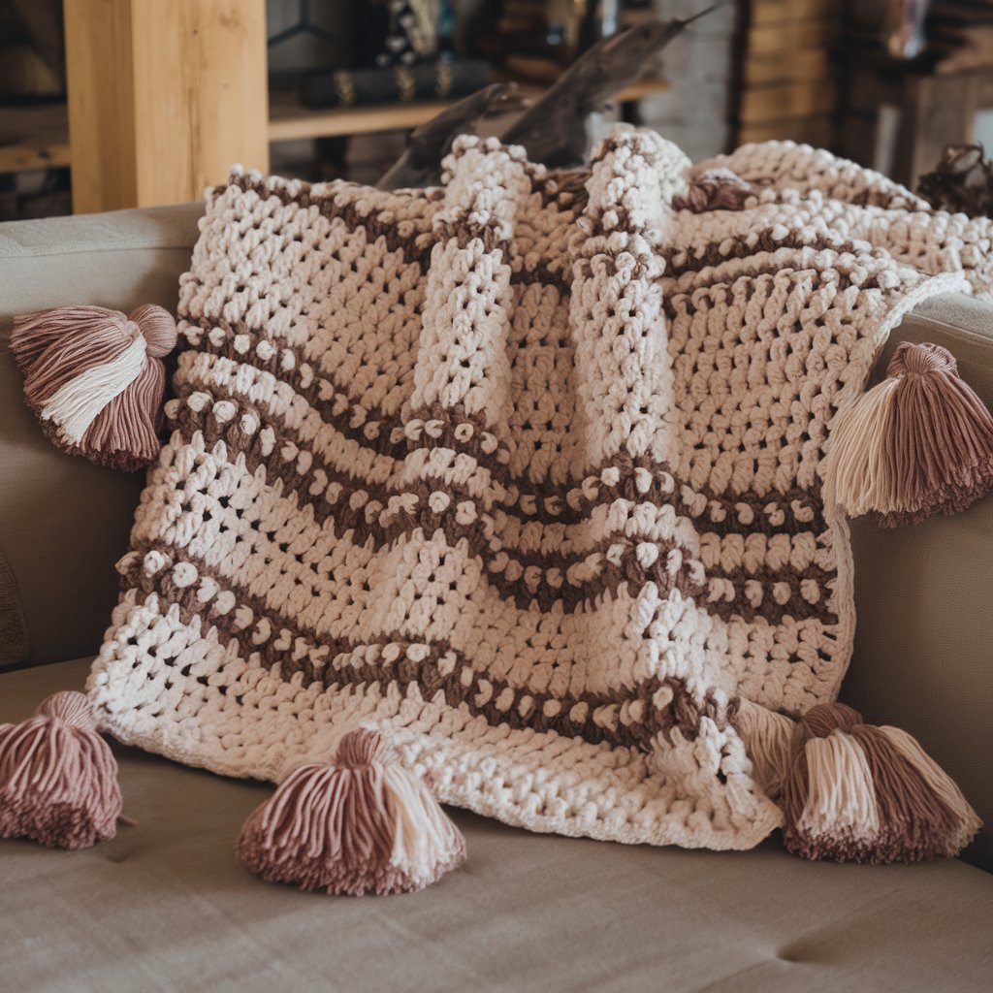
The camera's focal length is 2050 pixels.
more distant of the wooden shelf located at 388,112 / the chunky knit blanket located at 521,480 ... wooden shelf
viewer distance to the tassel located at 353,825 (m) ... 1.4
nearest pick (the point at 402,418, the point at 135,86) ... point at 402,418
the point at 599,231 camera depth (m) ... 1.7
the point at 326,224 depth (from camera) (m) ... 1.7
